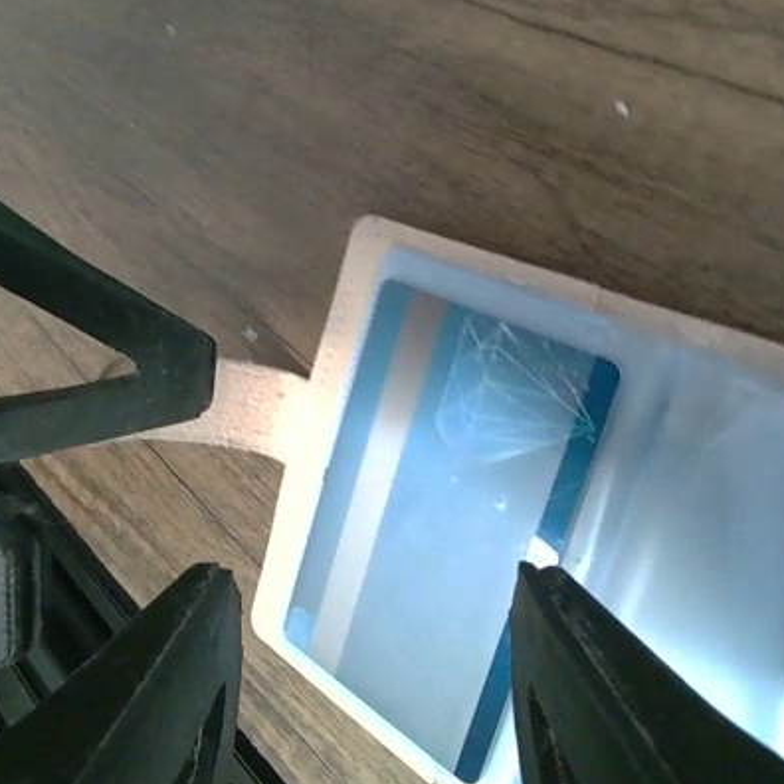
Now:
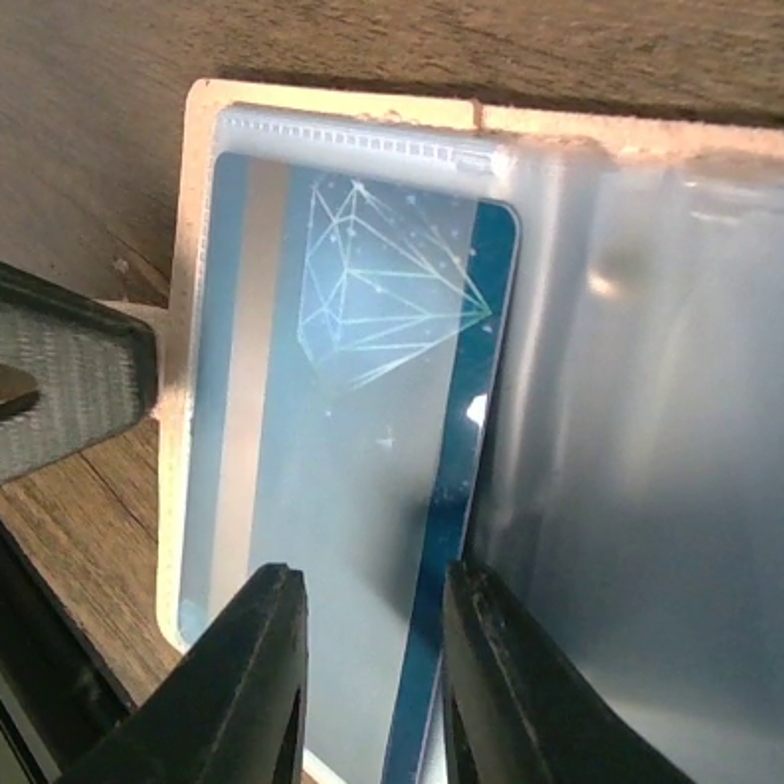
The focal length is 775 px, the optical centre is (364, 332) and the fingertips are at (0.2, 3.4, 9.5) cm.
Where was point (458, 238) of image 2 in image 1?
[577, 377]
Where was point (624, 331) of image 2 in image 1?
[677, 459]
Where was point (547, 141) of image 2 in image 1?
[645, 323]
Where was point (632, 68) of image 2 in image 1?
[693, 278]
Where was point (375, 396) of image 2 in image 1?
[495, 473]
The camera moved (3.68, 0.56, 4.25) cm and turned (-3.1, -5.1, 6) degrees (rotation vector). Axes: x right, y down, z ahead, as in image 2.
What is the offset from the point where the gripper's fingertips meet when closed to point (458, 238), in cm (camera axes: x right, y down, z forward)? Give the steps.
Match in image 1: (577, 377)
Lens distortion: small
Corrected for the turn = (577, 377) rotated by (3.1, 5.1, -6) degrees = (654, 309)
Disparity in x = 654 - 458 = 196 px
Pixels from centre = 654 - 364 = 290 px
Depth = (focal length * move right - pixels from centre * move ahead) / disparity = (775 * 3.68 - 290 * 4.25) / 196 = (2852 - 1232.5) / 196 = 1619.5 / 196 = 8.3 cm
Right of the camera = (x - centre x) * depth / focal length = (458 - 364) * 8.3 / 775 = 1.0 cm
Down from the camera = (y - centre y) * depth / focal length = (238 - 332) * 8.3 / 775 = -1.0 cm
Offset = (right, down, depth) - fingertips = (1.0, -1.0, 8.3) - (0.2, 3.4, 9.5) = (0.8, -4.4, -1.2) cm
Is that point where the fingertips would close? no
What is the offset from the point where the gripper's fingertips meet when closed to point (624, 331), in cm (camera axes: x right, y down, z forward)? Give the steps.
Match in image 1: (677, 459)
Lens distortion: small
Corrected for the turn = (677, 459) rotated by (3.1, 5.1, -6) degrees = (768, 383)
Disparity in x = 768 - 624 = 144 px
Pixels from centre = 768 - 364 = 404 px
Depth = (focal length * move right - pixels from centre * move ahead) / disparity = (775 * 3.68 - 404 * 4.25) / 144 = (2852 - 1717) / 144 = 1135 / 144 = 7.9 cm
Right of the camera = (x - centre x) * depth / focal length = (624 - 364) * 7.9 / 775 = 2.7 cm
Down from the camera = (y - centre y) * depth / focal length = (331 - 332) * 7.9 / 775 = 0.0 cm
Offset = (right, down, depth) - fingertips = (2.7, 0.0, 7.9) - (0.2, 3.4, 9.5) = (2.5, -3.4, -1.6) cm
Is that point where the fingertips would close? no
